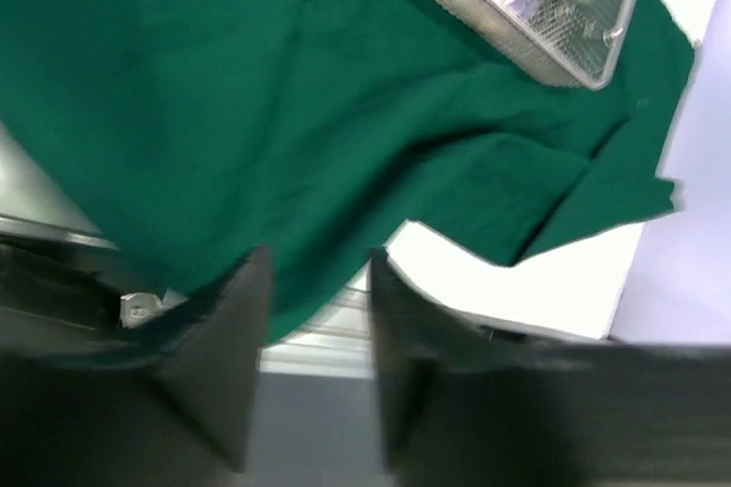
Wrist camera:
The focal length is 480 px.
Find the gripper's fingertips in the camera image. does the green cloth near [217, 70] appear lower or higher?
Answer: Higher.
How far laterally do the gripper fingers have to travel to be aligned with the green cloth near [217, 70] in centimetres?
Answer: Left by 8.3 centimeters.
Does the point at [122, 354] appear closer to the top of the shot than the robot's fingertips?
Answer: No.
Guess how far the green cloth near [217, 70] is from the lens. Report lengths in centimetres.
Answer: 34.6 centimeters.
